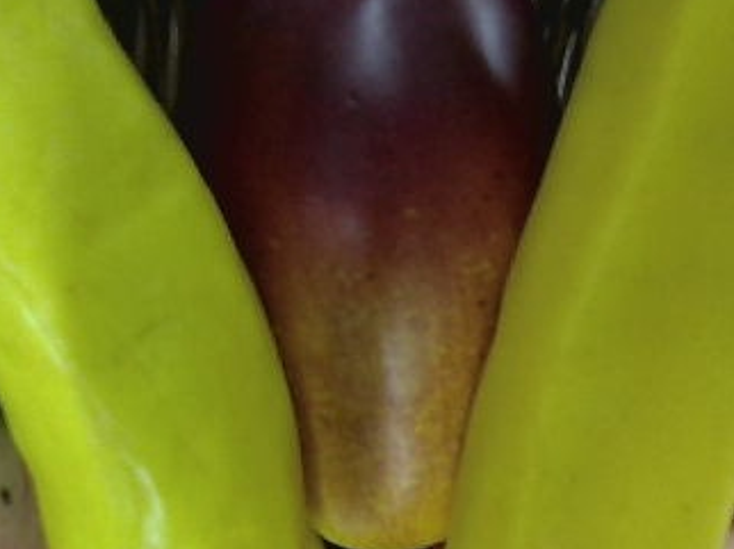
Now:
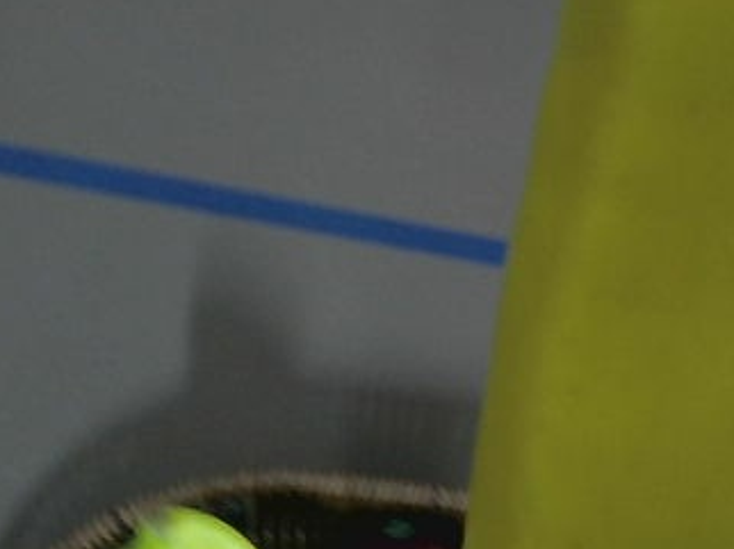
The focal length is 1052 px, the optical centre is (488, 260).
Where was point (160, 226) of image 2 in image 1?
out of view
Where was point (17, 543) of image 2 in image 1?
out of view
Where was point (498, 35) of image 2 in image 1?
out of view
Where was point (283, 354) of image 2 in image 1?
out of view
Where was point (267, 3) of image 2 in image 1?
out of view
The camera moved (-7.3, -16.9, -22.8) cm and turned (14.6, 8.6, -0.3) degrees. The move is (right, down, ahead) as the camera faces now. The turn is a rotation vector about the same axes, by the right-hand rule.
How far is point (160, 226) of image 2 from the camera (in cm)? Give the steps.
Match in image 1: out of view, so can't triangulate
Depth: about 36.8 cm
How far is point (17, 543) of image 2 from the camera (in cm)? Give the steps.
Match in image 1: out of view, so can't triangulate
Depth: about 37.4 cm
